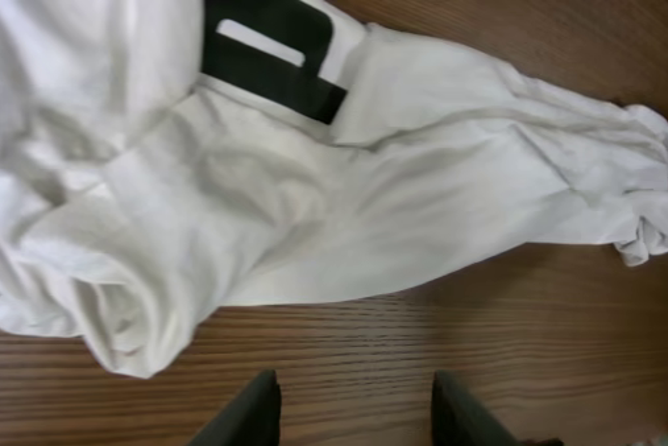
- side shift to align with the garment at pixel (154, 198): 9.2 centimetres to the left.
- the garment at pixel (154, 198) forward separation from the gripper tips along the gripper's axis: 11.1 centimetres.
